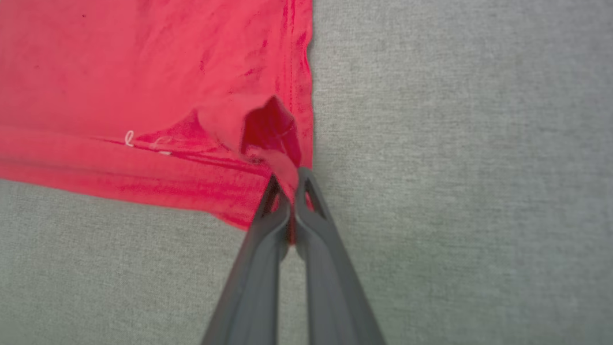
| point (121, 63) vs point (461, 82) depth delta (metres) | 0.051 |
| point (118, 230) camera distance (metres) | 0.171 |
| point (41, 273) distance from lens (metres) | 0.179 |
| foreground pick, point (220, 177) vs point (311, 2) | point (220, 177) |
